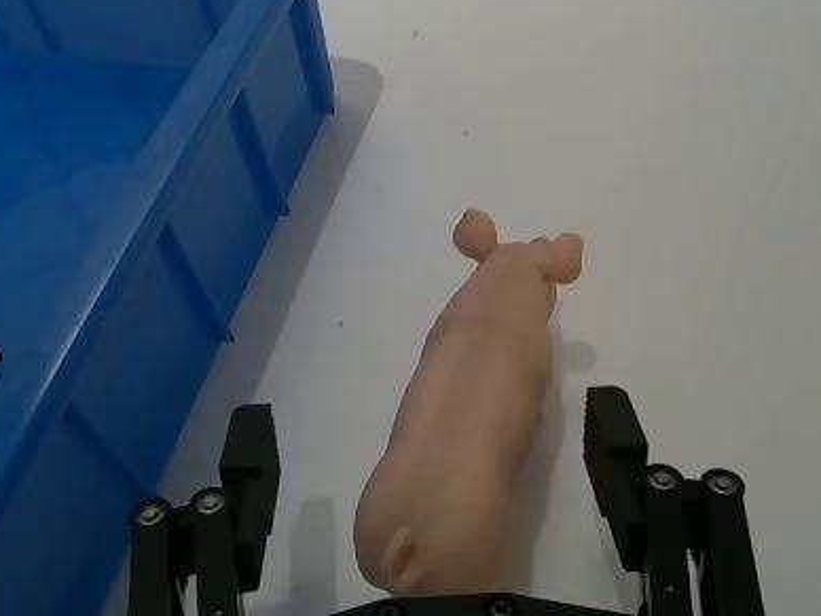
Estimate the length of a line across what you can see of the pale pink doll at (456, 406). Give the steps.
Actual size ≈ 2.8 cm
Opposite edges: (402, 393), (537, 427)
Apparent size = √((537 − 402)² + (427 − 393)²) = 139 px
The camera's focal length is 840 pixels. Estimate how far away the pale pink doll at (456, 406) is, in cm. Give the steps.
Distance from the camera = focal length × actual size / apparent size = 840 × 2.8 / 139 = 16.9 cm
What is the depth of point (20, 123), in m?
0.30
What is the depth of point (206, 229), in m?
0.21
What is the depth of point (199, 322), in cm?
21.9
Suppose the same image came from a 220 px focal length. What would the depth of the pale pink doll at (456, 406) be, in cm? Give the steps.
Distance from the camera = focal length × actual size / apparent size = 220 × 2.8 / 139 = 4.4 cm
